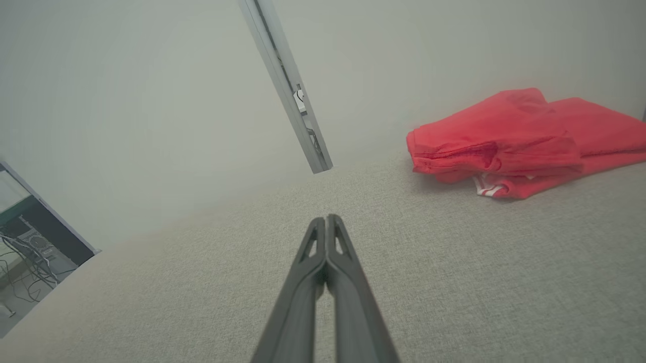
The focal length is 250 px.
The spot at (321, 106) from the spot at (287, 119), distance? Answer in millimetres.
106

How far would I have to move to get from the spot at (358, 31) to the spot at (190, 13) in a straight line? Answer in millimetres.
413

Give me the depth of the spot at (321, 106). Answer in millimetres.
702

